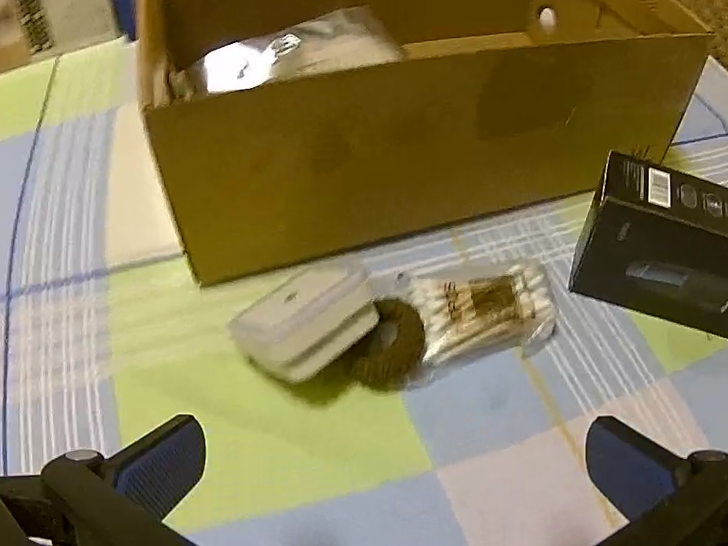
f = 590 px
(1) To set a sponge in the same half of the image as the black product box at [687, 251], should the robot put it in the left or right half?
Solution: Right.
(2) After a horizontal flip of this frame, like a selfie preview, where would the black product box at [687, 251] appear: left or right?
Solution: Left.
